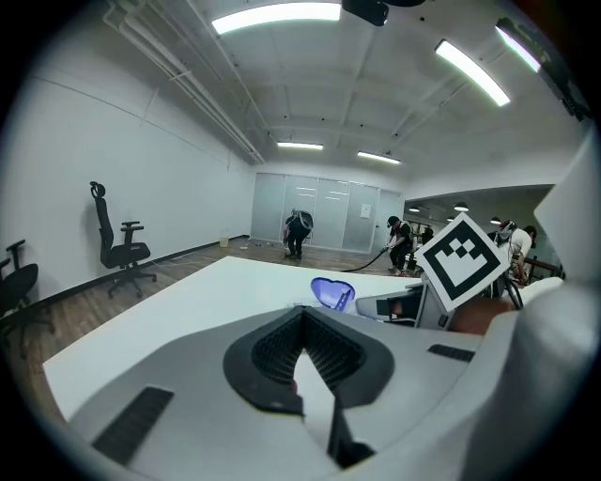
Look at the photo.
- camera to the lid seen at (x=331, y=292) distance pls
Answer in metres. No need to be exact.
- Looks like 0.29 m.
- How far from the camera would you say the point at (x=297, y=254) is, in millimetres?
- It's about 3164 mm away.
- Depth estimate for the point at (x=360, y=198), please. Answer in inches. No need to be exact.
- It's about 173 in away.
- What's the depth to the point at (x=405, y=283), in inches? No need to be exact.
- 18 in, roughly.
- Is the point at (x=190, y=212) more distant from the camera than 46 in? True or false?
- True.
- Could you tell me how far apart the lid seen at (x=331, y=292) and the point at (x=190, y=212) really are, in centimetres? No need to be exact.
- Roughly 302 cm.
